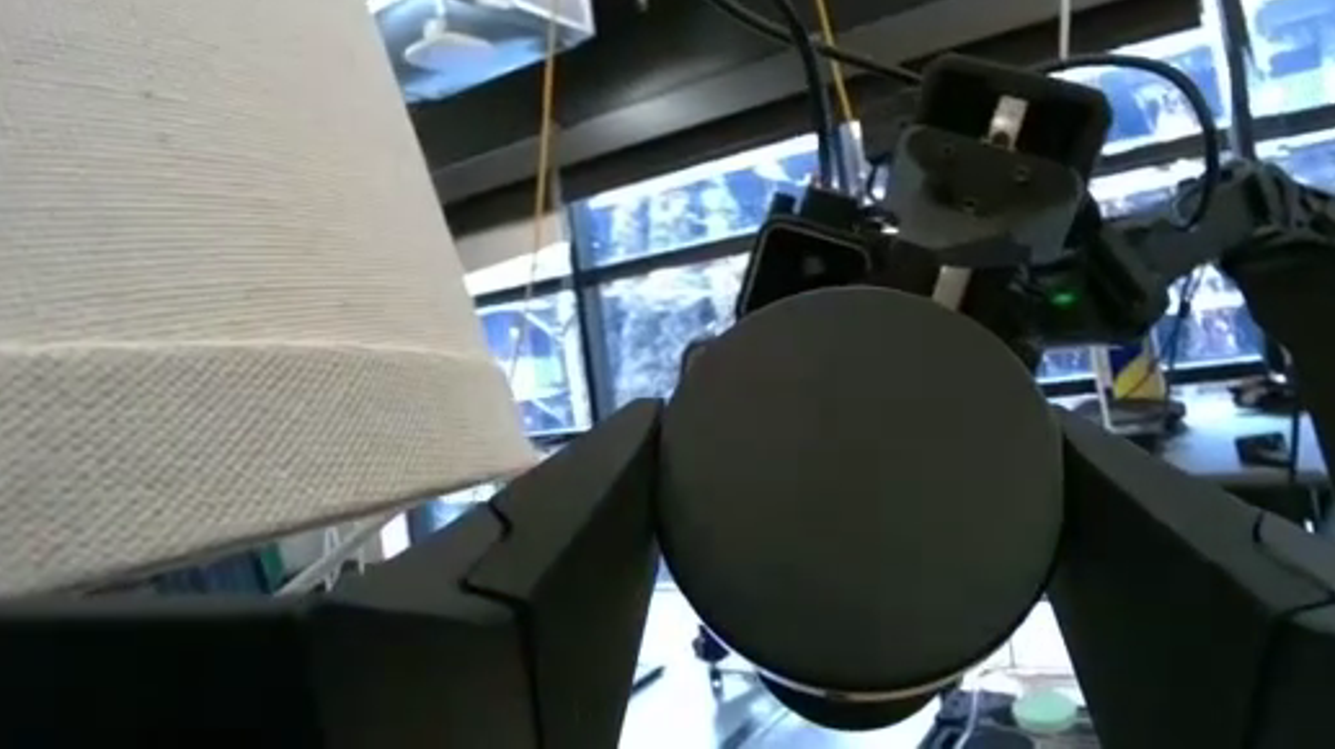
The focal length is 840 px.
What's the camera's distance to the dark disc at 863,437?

Approximately 0.090m.

